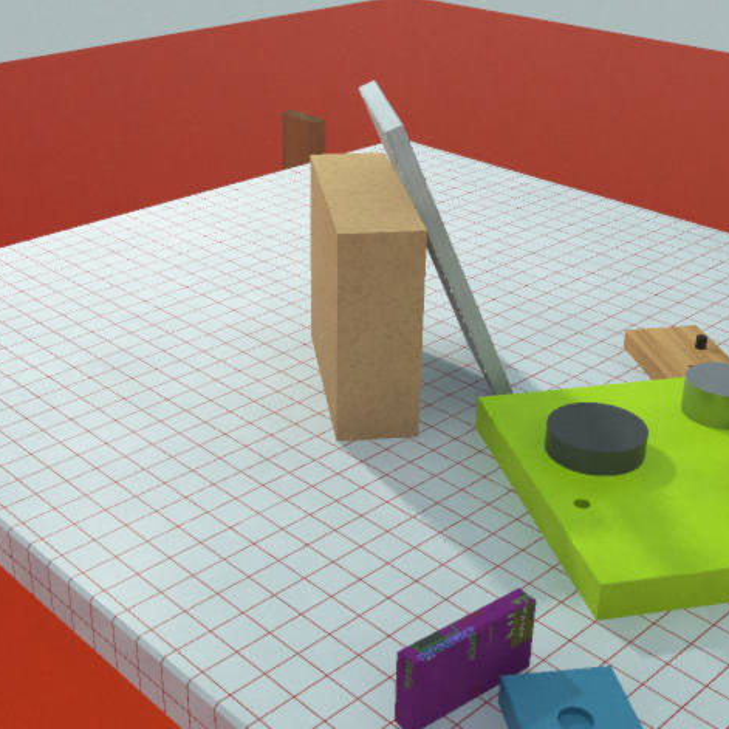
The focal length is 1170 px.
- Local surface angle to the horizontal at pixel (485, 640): 90 degrees
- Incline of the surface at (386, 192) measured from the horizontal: 0 degrees
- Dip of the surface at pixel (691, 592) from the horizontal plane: 90 degrees
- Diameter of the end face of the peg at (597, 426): 4.8 cm
